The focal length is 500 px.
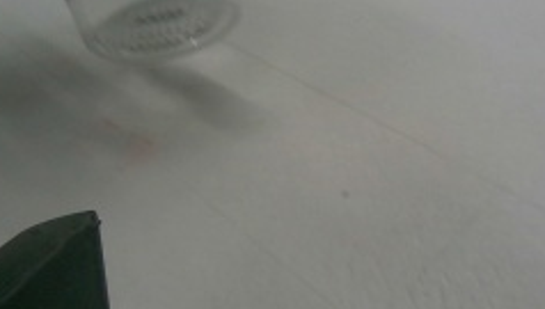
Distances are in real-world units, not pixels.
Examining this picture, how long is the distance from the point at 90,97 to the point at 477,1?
0.815 ft

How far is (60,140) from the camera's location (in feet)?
0.931

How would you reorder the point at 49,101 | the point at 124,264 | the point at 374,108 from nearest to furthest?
the point at 124,264
the point at 374,108
the point at 49,101

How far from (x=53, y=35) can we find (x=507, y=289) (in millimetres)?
333

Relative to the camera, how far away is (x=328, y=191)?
0.753 ft

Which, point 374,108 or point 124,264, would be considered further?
point 374,108

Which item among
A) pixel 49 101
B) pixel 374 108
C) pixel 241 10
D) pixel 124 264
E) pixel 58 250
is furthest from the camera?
pixel 241 10

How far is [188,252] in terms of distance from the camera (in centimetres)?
21.7

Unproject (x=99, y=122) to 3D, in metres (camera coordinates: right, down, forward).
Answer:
(-0.097, -0.017, 0.290)

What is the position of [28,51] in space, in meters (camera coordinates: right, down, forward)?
(-0.164, -0.069, 0.354)

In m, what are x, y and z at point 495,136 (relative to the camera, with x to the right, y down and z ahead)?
(0.109, -0.009, 0.237)

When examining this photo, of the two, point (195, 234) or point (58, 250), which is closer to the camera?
point (58, 250)

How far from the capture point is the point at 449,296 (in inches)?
7.21

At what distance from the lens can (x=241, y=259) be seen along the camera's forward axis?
210mm

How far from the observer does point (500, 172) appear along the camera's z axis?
0.221m

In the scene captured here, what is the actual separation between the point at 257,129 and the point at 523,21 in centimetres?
17.6

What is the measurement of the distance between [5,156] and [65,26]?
131mm

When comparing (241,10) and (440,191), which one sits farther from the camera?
(241,10)

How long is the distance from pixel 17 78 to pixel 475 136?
0.922 ft

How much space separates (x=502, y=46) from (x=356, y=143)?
0.370 feet

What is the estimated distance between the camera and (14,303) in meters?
0.065

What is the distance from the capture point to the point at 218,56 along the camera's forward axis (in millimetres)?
320

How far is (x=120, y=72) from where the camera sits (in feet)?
1.058
